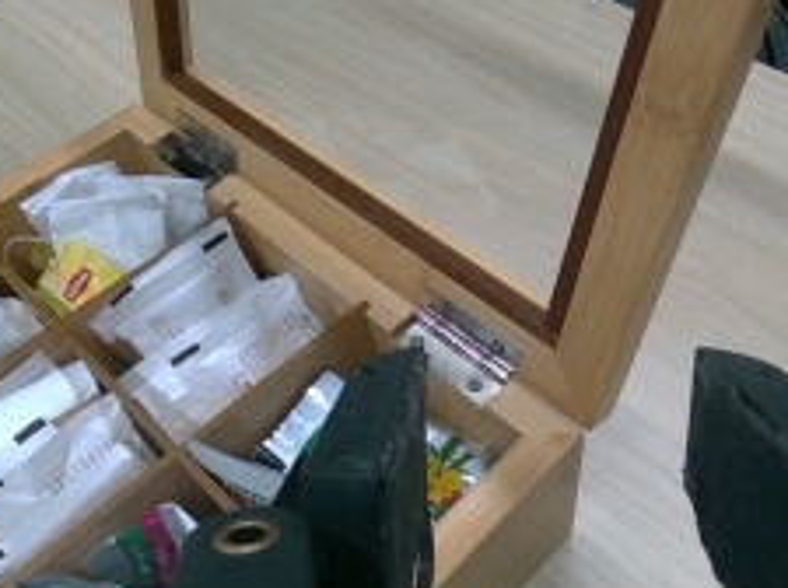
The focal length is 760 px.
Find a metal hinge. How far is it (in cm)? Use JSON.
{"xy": [471, 358], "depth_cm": 22.6}
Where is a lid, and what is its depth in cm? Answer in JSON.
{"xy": [495, 106], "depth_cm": 19.9}
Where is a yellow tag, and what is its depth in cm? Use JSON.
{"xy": [78, 274], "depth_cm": 26.7}
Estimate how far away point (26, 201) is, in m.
0.267
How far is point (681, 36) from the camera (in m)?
0.148
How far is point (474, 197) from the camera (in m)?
0.215
